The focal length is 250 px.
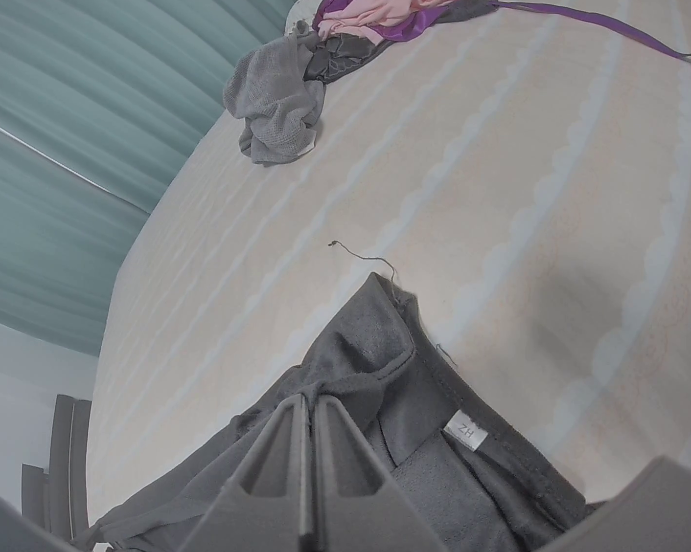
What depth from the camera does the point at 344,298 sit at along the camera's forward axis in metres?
0.19

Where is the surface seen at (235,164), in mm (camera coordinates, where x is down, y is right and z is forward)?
(-229, -219, 454)

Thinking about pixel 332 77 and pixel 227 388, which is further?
pixel 332 77

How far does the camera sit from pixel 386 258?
0.19m

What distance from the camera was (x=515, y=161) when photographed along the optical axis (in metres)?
0.15

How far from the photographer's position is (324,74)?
0.35m

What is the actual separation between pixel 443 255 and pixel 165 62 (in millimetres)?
1581

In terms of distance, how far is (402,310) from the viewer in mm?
159

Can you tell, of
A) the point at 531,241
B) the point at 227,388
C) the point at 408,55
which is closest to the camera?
the point at 531,241

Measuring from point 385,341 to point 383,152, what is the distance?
175mm

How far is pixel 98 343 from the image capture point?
1537 millimetres

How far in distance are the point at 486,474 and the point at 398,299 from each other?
4.33 inches

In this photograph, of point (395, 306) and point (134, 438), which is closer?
point (395, 306)

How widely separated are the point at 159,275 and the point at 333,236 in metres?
0.48

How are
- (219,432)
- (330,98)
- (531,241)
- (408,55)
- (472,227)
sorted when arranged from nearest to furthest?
(531,241)
(472,227)
(219,432)
(408,55)
(330,98)

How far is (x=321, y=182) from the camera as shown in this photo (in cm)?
26.3

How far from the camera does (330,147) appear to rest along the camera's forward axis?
28.2 cm

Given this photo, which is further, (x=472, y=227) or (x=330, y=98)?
(x=330, y=98)

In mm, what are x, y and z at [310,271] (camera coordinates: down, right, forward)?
(-4, -30, 221)

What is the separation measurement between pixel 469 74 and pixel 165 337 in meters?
0.54

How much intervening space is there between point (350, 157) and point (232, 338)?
0.23 m

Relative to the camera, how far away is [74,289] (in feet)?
3.86

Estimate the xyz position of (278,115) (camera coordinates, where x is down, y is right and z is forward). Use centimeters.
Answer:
(-19.8, -7.7, 26.9)
